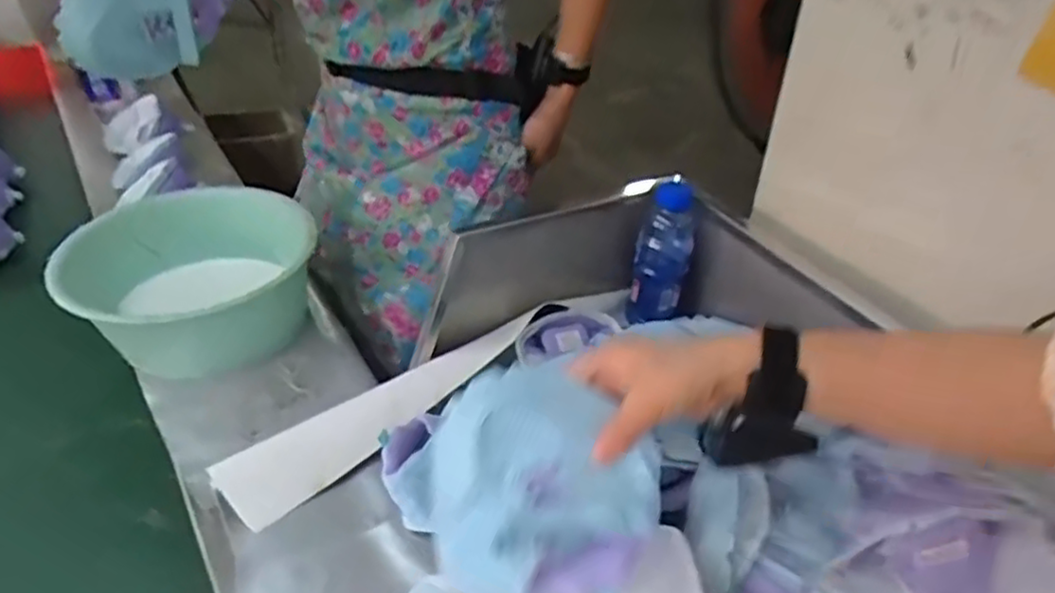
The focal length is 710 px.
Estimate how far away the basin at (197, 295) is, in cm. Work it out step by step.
Edge pixels: (45, 283), (308, 283)
True span ≈ 34.6 cm
Apparent span = 308 − 45 = 263 px
Distance = focal length × true span ÷ apparent span = 710 × 34.6 ÷ 263 = 93.4 cm
